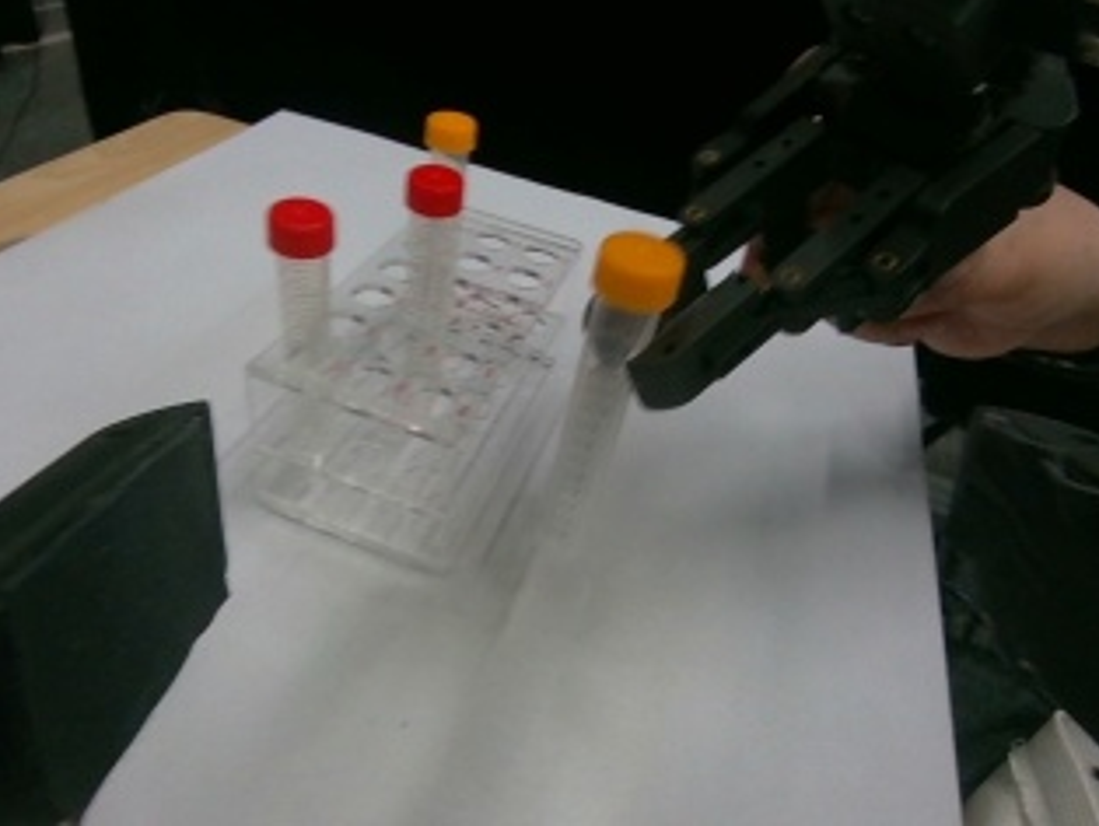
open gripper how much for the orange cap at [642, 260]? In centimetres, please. 2.0 cm
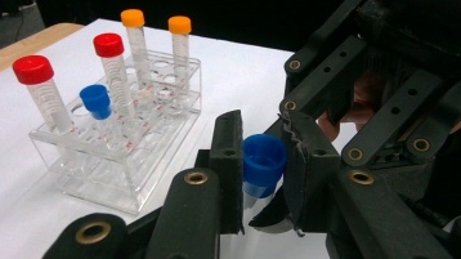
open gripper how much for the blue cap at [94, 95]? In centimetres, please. 1.5 cm
